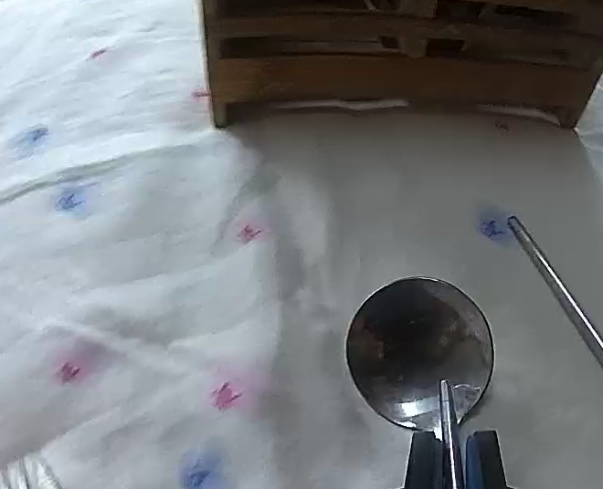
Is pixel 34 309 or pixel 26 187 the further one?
pixel 26 187

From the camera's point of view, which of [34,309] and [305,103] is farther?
[305,103]

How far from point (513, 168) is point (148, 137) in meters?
0.13

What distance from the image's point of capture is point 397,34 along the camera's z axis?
172 mm

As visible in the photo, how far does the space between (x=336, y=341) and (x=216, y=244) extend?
46mm

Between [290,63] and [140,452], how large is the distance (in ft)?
0.41

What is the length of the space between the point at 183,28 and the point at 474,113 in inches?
5.14

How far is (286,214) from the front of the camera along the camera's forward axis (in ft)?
0.55

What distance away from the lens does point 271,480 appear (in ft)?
0.39

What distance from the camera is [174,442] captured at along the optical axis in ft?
0.41

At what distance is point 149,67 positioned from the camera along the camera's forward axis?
21.5 cm

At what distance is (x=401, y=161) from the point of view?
18.2cm

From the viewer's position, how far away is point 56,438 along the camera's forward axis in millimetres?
125

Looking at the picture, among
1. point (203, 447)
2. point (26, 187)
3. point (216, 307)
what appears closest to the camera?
point (203, 447)

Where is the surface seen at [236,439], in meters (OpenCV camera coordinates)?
(-0.017, 0.044, 0.125)

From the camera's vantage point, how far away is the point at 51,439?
0.12 meters

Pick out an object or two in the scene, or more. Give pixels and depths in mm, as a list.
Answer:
- spoon (419, 345): 136 mm
- flowered tablecloth (79, 228): 165 mm
- metal chopstick (590, 339): 140 mm

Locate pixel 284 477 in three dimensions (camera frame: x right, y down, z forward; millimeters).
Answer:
(-6, 52, 120)
